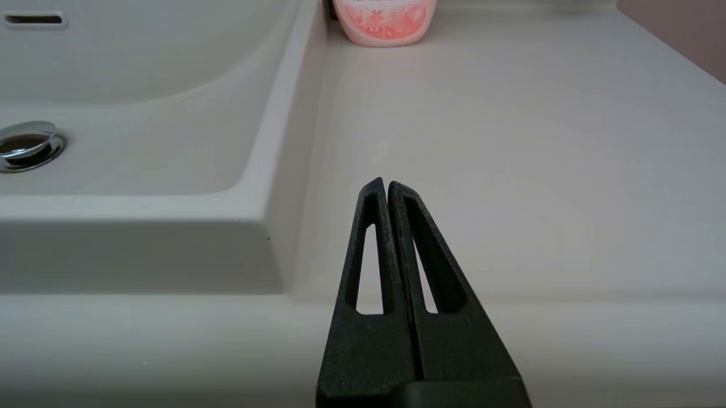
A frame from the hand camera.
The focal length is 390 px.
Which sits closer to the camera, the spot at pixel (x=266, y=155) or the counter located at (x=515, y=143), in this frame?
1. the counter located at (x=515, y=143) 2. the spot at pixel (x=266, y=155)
2
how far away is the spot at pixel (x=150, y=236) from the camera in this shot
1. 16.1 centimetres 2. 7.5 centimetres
1
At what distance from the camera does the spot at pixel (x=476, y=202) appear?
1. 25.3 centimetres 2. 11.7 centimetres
1
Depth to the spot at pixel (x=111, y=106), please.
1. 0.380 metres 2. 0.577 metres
1
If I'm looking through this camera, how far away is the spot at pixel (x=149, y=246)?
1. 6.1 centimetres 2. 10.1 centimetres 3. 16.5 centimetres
3
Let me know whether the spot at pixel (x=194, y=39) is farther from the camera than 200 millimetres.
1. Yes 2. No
1
